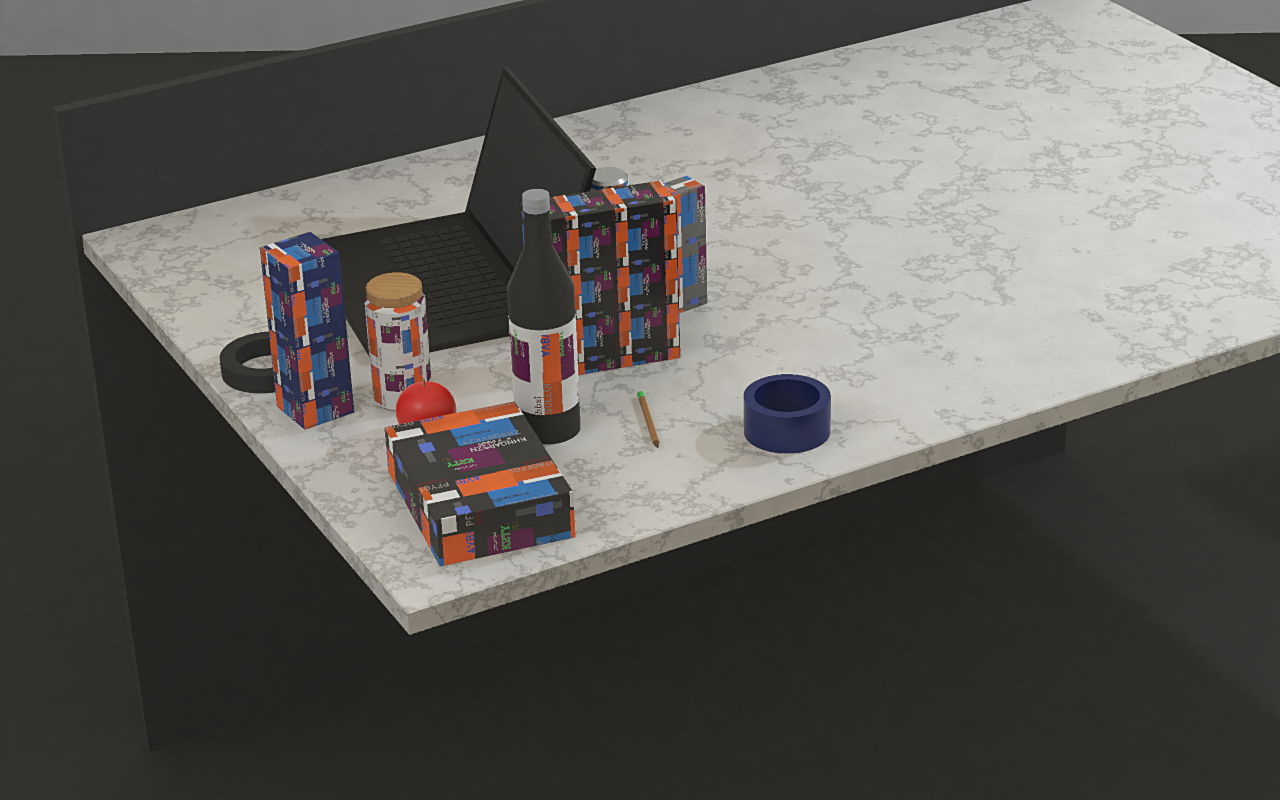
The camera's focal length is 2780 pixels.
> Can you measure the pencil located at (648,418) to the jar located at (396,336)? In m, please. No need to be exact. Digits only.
0.3
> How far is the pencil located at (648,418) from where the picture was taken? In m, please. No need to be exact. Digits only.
3.2
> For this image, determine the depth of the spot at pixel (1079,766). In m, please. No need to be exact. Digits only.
4.0
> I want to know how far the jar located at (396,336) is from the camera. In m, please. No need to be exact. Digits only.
3.2
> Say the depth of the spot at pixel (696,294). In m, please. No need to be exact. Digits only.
3.5
